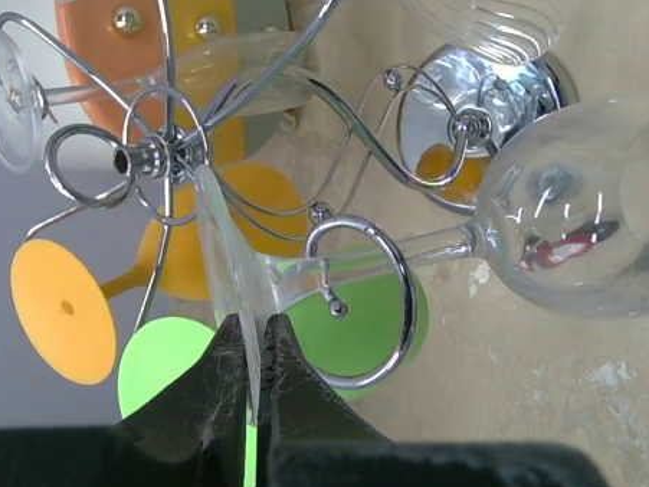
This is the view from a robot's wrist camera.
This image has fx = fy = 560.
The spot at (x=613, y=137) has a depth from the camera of 0.156 m.
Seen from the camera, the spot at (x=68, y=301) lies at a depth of 0.263 m.
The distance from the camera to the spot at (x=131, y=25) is 0.397 m.
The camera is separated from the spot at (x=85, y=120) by 0.403 m.
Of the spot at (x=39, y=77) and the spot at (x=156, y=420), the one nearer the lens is the spot at (x=156, y=420).
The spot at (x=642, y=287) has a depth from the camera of 0.158 m.
